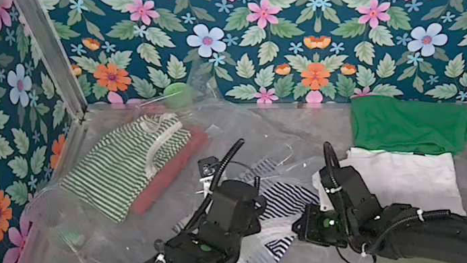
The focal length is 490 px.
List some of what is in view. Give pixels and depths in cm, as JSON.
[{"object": "green white striped garment", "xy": [110, 176], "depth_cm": 103.9}, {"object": "red garment", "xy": [176, 161], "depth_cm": 106.2}]
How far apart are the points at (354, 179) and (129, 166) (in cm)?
52.2
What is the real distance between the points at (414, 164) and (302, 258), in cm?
33.3
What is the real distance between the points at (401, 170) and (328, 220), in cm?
29.5
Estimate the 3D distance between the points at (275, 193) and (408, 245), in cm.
42.0
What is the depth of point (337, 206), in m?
0.795
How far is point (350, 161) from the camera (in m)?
1.101
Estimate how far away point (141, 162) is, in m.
1.053
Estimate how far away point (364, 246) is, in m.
0.735
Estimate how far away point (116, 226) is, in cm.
98.9
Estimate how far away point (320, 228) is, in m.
0.861
